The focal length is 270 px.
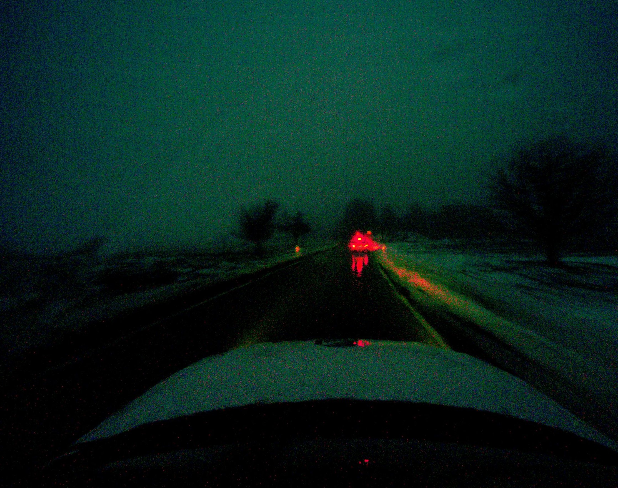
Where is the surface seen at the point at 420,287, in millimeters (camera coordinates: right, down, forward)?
(3593, 1348, 8306)

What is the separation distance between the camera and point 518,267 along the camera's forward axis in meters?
11.0

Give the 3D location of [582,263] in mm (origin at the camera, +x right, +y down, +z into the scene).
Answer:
(12444, 866, 11155)

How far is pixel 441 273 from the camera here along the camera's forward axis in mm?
9839

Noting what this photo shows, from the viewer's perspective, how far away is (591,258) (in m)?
13.5

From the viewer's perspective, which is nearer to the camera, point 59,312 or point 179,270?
point 59,312

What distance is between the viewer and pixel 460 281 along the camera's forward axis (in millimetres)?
8291

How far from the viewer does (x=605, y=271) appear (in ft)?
30.8

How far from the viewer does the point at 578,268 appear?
9946 millimetres

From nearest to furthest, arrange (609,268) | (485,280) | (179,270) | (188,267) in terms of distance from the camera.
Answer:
1. (485,280)
2. (609,268)
3. (179,270)
4. (188,267)

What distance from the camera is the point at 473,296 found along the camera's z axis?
19.4ft

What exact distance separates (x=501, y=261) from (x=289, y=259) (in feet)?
42.4

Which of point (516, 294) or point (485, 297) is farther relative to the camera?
point (516, 294)

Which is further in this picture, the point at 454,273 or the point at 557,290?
the point at 454,273

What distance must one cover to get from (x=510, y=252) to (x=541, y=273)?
1125cm

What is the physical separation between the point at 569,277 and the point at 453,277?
3987 millimetres

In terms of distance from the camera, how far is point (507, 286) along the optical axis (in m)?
7.70

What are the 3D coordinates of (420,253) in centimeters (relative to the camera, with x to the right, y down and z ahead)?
(1005, 82, 2314)

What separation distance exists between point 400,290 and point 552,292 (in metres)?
3.97

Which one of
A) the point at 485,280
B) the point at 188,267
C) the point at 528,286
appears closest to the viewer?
the point at 528,286

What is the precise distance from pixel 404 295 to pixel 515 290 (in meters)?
3.25

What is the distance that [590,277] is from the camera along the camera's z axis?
28.3 feet

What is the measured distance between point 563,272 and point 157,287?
14.7m
